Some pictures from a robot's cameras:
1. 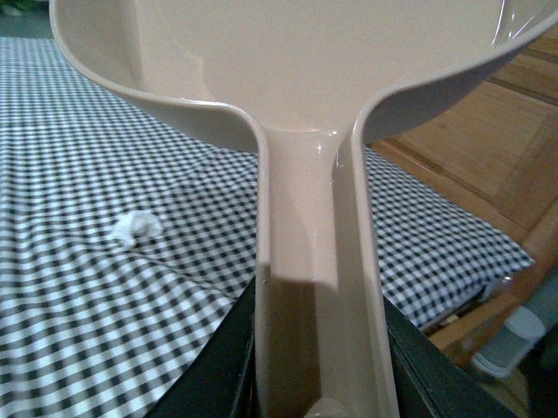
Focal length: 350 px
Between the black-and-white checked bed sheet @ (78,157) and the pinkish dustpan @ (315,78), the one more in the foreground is the pinkish dustpan.
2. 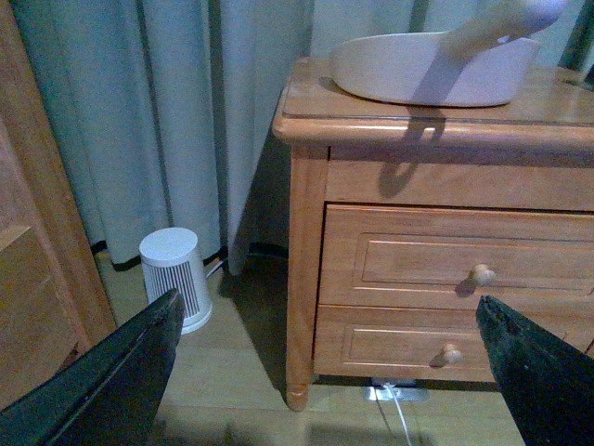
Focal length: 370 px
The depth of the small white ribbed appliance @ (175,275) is 72.3 centimeters.
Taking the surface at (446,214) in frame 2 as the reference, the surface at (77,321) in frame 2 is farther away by 15.7 centimeters.
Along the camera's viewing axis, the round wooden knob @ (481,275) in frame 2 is 43.1 centimeters out.
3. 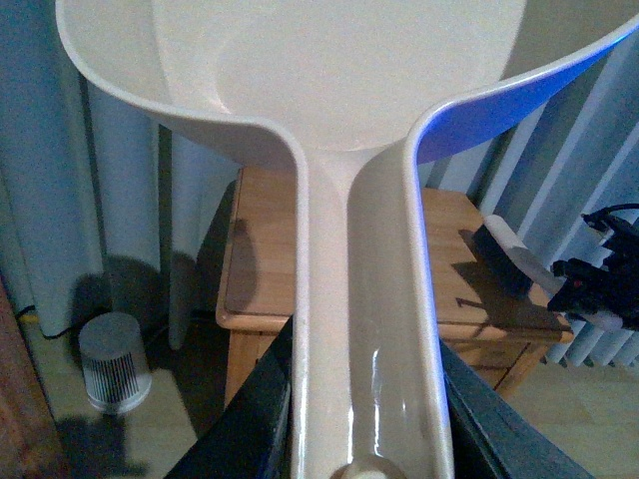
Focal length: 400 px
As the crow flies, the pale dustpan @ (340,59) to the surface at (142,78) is 8.6 centimeters.
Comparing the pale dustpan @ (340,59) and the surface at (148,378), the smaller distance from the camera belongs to the pale dustpan @ (340,59).
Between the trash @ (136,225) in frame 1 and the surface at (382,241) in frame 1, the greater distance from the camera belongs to the surface at (382,241) in frame 1.
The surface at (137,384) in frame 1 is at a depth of 31.4 centimeters.
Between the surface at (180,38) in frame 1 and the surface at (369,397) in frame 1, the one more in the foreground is the surface at (369,397) in frame 1.
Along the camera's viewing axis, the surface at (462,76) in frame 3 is 16.8 centimeters out.
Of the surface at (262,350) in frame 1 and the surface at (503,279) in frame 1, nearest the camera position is the surface at (262,350) in frame 1.
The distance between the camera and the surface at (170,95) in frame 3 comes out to 17.8 centimeters.
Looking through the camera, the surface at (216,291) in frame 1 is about 41.9 centimeters away.
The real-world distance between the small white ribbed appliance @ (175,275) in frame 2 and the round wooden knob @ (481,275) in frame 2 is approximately 53.9 centimeters.
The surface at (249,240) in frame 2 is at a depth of 91.0 centimeters.
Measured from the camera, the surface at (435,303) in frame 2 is 46.9 centimeters away.
